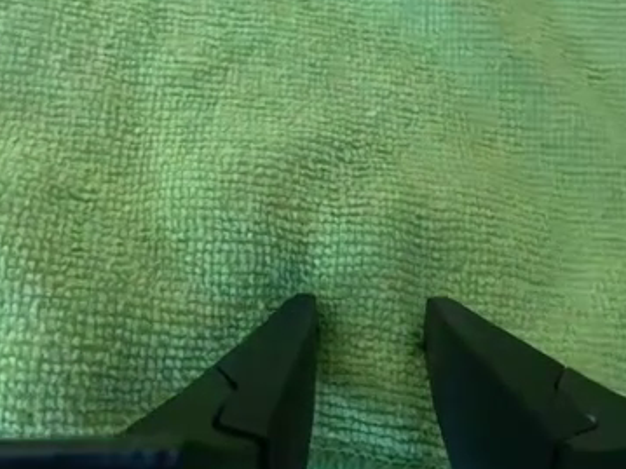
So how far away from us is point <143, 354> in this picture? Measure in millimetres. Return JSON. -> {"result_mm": 101}
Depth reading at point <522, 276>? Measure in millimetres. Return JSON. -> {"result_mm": 114}
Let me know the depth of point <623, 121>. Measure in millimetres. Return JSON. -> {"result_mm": 131}
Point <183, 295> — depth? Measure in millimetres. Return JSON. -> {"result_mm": 104}
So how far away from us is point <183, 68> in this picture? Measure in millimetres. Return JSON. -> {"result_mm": 120}
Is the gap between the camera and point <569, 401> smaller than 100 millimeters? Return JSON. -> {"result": true}
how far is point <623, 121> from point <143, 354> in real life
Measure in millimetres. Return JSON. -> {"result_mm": 118}
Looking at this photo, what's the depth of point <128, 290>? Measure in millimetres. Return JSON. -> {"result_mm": 103}
